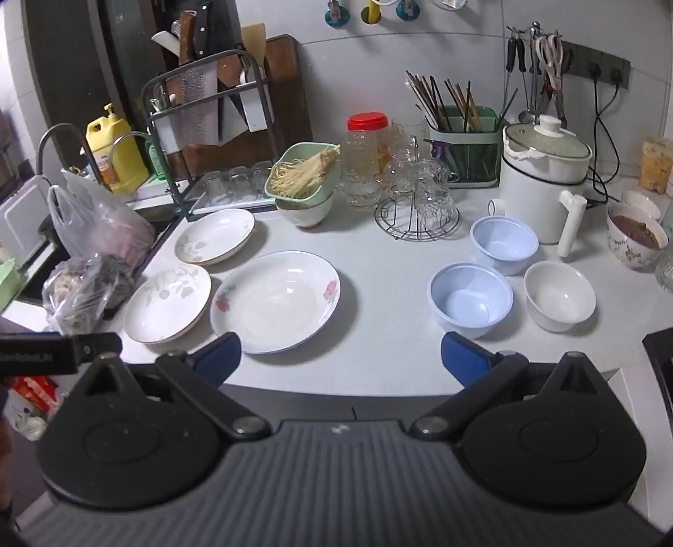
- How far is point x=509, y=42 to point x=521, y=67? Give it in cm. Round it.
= 7
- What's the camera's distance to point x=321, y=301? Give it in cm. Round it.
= 46
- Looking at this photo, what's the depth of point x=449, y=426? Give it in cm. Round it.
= 5
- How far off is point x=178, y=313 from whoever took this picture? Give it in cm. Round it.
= 49
